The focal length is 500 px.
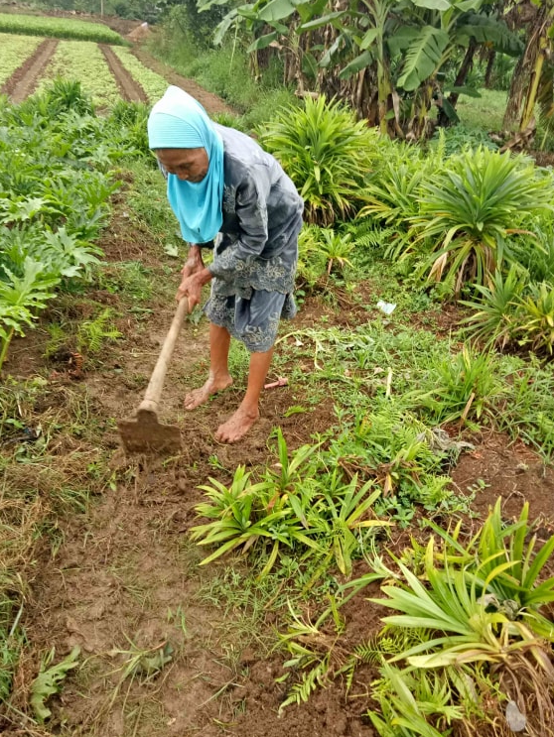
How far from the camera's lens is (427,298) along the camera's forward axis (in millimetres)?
3911

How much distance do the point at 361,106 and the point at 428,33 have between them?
1449 millimetres

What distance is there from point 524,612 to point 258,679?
0.96 metres

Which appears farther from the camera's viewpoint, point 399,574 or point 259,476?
point 259,476

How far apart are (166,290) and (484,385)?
251 cm

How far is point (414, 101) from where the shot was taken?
6.76 meters

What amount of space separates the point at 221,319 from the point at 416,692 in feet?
5.99

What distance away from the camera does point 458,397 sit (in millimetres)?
2777

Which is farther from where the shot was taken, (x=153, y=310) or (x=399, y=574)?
(x=153, y=310)

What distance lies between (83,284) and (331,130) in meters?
2.67

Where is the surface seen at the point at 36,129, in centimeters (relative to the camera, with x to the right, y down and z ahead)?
(-240, -239, 502)

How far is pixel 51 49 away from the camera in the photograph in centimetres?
1620

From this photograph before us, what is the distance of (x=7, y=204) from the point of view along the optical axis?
3.37 metres

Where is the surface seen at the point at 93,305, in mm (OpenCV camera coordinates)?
(-1261, -438, 3477)

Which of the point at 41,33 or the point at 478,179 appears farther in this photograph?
the point at 41,33

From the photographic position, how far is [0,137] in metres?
4.43

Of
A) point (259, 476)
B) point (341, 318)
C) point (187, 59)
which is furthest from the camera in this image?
point (187, 59)

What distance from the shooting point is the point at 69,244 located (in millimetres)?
3152

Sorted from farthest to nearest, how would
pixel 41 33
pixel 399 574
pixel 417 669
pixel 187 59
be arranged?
pixel 41 33
pixel 187 59
pixel 399 574
pixel 417 669

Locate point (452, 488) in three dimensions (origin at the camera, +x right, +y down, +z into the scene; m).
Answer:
(0.83, 0.57, 2.39)

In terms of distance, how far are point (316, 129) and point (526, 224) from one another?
2.07 m

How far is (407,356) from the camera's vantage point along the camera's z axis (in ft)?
10.9

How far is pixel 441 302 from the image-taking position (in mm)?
3908
